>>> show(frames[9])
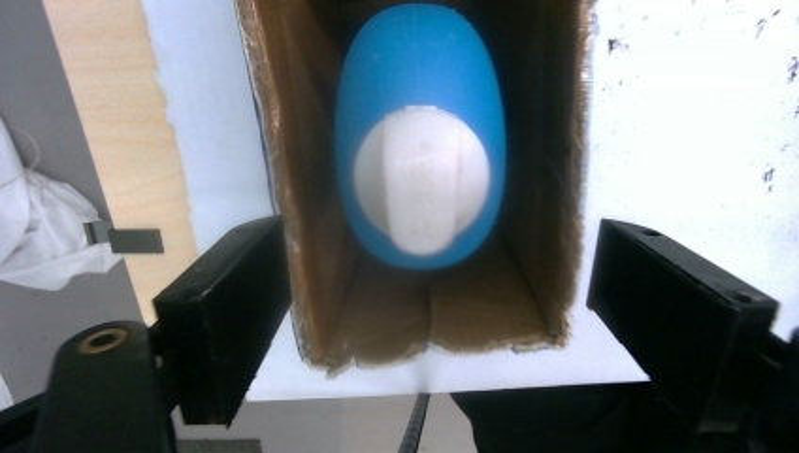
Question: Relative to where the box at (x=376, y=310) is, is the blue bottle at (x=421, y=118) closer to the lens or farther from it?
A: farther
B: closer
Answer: B

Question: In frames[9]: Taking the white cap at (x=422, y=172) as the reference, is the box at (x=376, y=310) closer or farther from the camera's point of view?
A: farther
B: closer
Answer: A

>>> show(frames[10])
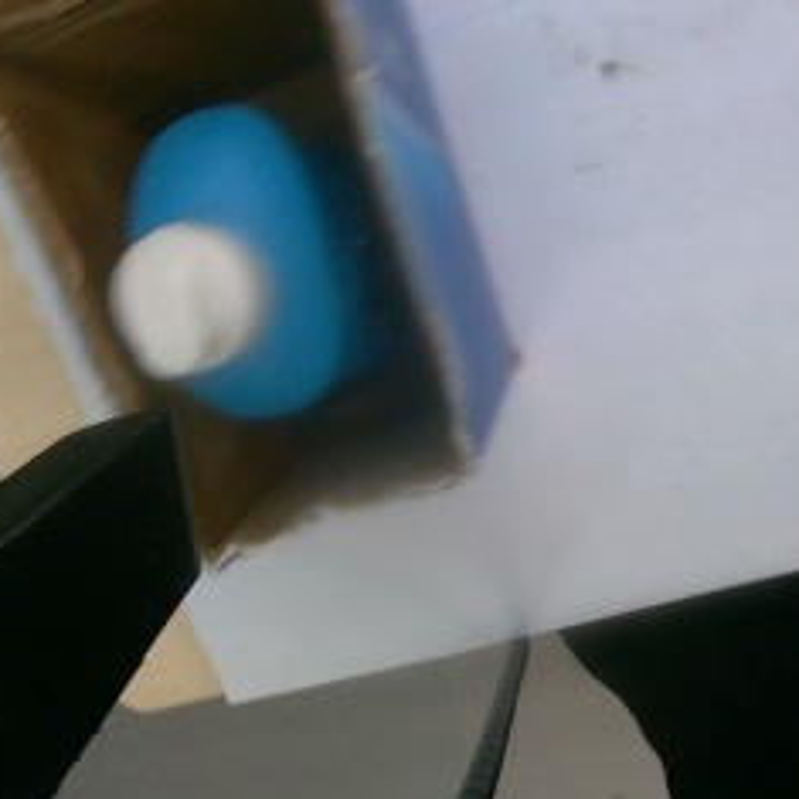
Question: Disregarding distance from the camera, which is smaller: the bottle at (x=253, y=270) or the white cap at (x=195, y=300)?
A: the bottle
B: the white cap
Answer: B

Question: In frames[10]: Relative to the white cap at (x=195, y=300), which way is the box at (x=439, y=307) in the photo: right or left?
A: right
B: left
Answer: A

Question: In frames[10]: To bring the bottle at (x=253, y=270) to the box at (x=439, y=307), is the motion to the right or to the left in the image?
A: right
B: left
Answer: A

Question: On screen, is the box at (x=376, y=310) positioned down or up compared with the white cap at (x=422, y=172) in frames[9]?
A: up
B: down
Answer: B

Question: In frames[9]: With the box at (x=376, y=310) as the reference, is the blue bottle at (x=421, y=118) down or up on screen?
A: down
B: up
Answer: B

